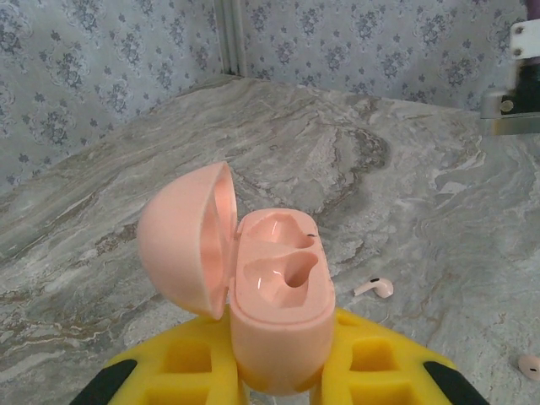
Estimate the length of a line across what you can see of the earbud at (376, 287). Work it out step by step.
Actual size ≈ 2.7 cm
Edges: (359, 286), (392, 288)
Size in the image = √((392 − 359)² + (288 − 286)²) = 33 px
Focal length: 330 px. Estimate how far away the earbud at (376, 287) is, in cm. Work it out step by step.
Depth = focal length × actual size ÷ size in the image = 330 × 2.7 ÷ 33 = 27.0 cm
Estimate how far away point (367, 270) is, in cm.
29.9
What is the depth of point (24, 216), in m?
0.382
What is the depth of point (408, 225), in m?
0.341
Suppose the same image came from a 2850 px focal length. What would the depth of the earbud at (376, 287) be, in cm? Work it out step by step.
Depth = focal length × actual size ÷ size in the image = 2850 × 2.7 ÷ 33 = 233.2 cm
